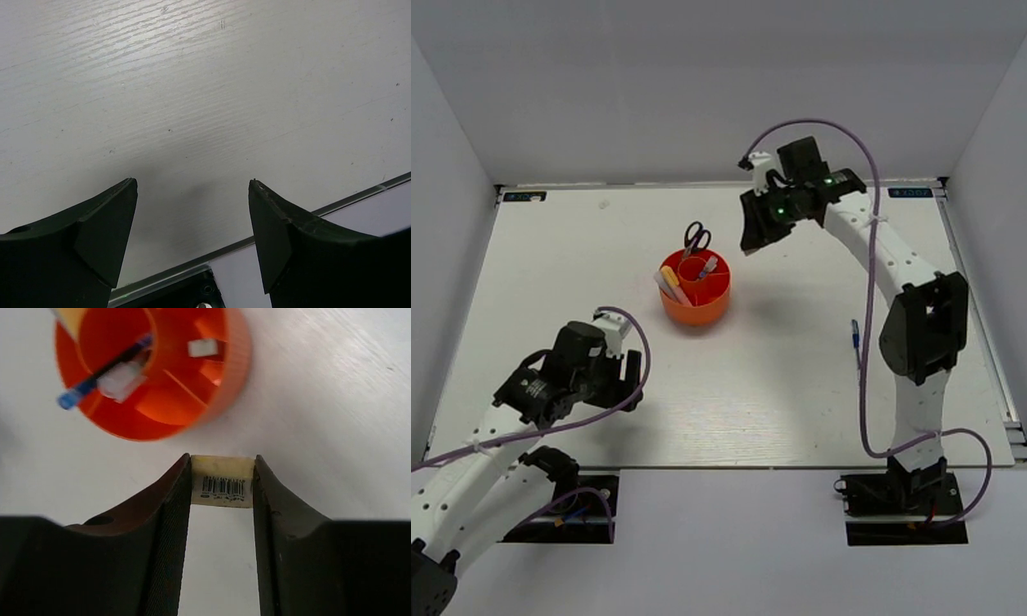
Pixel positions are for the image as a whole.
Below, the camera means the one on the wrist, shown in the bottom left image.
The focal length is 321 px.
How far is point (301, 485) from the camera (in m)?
0.32
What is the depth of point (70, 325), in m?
0.23
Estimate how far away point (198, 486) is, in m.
0.14
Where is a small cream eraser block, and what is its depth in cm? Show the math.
Location: (223, 487)
Edge pixels: (220, 506), (223, 456)
Size in pixels = √((223 - 220)² + (506 - 456)²) = 50 px
True size ≈ 2.2 cm
Depth = focal length × true size / size in pixels = 321 × 2.2 / 50 = 14.1 cm
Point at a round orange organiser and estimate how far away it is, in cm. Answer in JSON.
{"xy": [236, 339], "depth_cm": 22.7}
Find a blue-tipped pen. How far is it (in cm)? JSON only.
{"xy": [98, 378], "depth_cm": 19.5}
